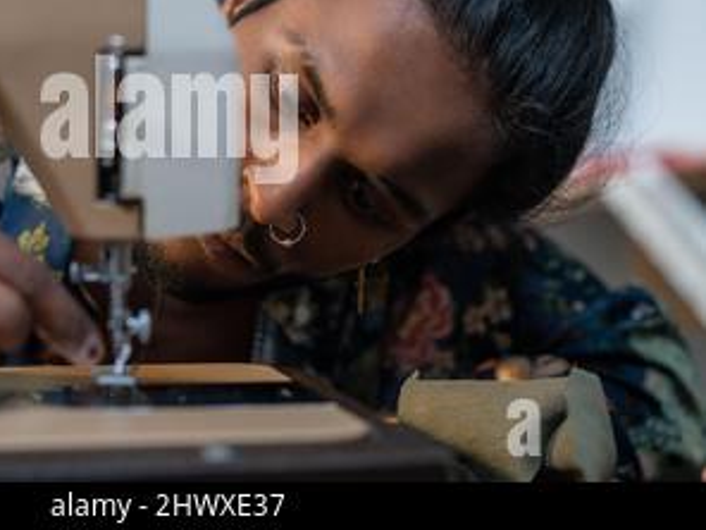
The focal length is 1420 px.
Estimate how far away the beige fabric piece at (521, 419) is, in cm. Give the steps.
Opposite edges: (397, 416), (612, 416)
Actual span ~ 14.4 cm
Span in pixels = 612 - 397 = 215 px
Depth = focal length * actual span / span in pixels = 1420 * 14.4 / 215 = 95.1 cm
